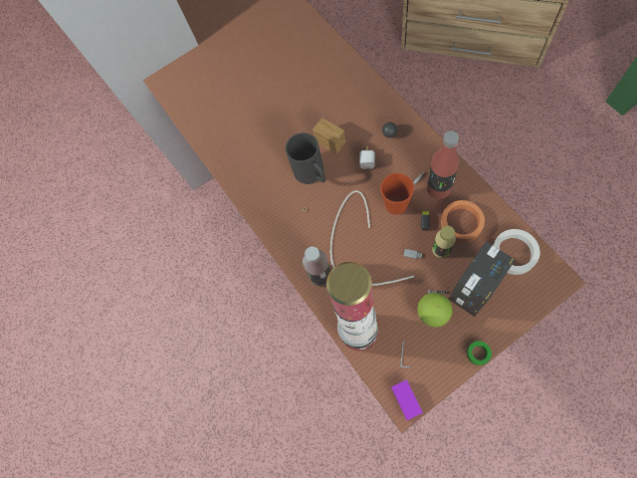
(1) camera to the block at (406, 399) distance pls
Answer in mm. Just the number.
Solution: 1020
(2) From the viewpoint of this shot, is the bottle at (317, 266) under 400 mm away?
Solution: No.
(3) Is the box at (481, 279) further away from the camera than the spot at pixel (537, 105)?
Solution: No.
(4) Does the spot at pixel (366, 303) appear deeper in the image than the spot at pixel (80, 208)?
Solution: No.
